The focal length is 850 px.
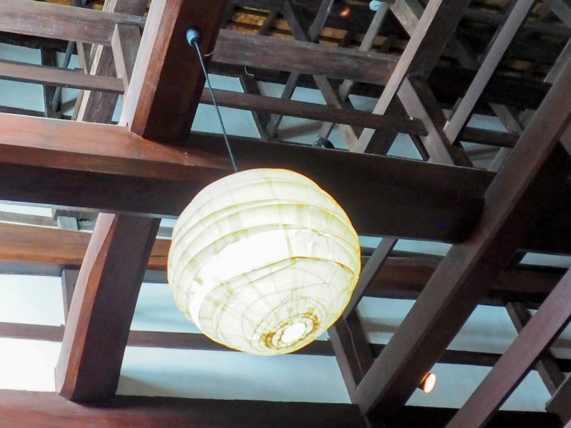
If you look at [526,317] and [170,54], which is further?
[526,317]

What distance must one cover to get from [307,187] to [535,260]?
533 cm

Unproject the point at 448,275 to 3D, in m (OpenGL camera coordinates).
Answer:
(0.76, -0.29, -4.30)

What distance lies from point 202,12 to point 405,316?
8.97ft

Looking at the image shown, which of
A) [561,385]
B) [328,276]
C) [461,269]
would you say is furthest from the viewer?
[561,385]

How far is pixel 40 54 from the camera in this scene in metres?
7.99

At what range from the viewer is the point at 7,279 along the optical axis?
493 centimetres

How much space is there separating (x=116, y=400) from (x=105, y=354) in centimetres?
34

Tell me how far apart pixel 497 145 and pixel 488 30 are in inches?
84.6

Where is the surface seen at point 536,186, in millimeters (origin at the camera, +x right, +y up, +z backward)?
(1070, 131, -3919)

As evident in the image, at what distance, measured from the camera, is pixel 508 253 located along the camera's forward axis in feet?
13.6

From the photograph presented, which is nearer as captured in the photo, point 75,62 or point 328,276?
point 328,276

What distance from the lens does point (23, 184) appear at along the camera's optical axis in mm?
3287

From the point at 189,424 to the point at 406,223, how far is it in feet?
5.36

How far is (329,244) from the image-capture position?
241 centimetres

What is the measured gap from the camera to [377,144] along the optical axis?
5.78 meters

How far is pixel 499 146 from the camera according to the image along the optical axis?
6.62 metres

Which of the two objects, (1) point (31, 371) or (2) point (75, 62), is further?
(2) point (75, 62)

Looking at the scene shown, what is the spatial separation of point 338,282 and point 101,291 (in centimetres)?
196

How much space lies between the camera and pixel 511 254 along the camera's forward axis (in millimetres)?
4157

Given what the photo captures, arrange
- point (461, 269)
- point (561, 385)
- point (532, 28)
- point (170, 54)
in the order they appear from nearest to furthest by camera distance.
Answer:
point (170, 54) < point (461, 269) < point (561, 385) < point (532, 28)

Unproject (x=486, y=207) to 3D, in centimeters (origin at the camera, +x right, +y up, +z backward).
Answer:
(90, 4, -412)

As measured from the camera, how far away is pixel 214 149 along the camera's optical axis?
3620mm
